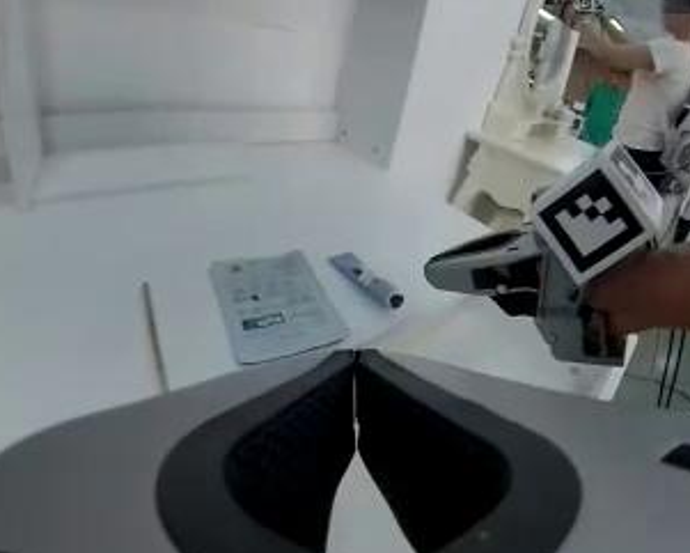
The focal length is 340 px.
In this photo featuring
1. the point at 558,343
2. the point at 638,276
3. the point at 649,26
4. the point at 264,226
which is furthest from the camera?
the point at 649,26

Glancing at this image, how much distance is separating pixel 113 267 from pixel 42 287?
82 millimetres

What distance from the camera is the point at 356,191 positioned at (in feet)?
2.107

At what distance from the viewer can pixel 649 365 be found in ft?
4.952

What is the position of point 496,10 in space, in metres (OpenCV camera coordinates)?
(0.581, -0.963, 0.974)

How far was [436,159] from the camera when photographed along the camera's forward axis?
128.0 centimetres

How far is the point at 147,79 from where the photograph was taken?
551 mm

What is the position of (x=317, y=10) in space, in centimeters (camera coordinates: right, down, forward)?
(-6.8, -60.6, 64.2)

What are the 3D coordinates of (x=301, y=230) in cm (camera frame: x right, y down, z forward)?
(-6.4, -6.5, 50.1)

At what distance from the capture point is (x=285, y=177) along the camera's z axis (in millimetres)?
635

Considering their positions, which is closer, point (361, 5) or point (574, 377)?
point (574, 377)

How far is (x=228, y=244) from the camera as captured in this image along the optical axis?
0.444 metres

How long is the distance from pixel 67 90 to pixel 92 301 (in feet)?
1.527

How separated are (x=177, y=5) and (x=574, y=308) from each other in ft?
2.520

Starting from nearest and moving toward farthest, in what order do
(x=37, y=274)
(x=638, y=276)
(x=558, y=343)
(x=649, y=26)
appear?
(x=638, y=276) → (x=558, y=343) → (x=37, y=274) → (x=649, y=26)

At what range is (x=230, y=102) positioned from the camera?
2.221ft

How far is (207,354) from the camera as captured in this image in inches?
12.36

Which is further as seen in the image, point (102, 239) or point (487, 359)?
point (487, 359)

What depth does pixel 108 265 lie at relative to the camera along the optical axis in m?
0.365

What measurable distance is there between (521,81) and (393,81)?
3.313 feet

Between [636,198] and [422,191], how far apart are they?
547 millimetres

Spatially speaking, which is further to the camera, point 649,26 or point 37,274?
point 649,26

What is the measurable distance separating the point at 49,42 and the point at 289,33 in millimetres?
499
